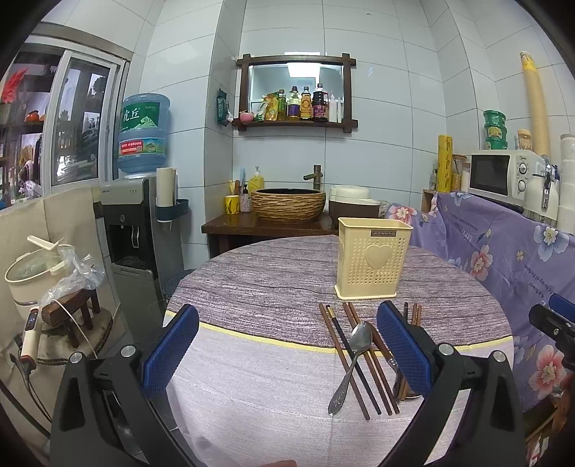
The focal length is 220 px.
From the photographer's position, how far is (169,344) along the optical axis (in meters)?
0.074

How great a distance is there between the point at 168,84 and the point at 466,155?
1.796 m

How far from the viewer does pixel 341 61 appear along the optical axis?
1.037 meters

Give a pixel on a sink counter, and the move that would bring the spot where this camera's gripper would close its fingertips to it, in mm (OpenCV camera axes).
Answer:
[287,212], offset (-1, -164, 860)

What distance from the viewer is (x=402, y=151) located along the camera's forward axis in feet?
4.021

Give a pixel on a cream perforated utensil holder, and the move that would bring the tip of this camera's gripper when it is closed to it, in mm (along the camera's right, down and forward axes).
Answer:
[373, 260], offset (165, 2, 269)

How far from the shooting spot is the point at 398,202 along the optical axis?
4.373ft

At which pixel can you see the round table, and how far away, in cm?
[270,287], 47.5 cm

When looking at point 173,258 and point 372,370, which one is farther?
point 173,258

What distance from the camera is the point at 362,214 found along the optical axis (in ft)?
2.937

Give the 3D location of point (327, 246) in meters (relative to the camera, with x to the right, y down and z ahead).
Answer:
(0.133, 0.018, 0.736)

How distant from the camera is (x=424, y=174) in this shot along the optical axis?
1250 mm

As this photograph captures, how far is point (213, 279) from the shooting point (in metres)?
0.481

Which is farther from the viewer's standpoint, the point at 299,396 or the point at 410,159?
the point at 410,159

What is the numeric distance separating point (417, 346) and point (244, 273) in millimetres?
492

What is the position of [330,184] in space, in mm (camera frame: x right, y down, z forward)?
(267, -361, 1349)

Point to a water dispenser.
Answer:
(140,215)

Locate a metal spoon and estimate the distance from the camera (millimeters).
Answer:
[360, 339], 296 millimeters

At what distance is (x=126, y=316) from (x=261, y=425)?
1.231 metres

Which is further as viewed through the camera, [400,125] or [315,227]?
[400,125]

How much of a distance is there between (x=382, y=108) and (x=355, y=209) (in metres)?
0.850

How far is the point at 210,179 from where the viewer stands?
1074 mm
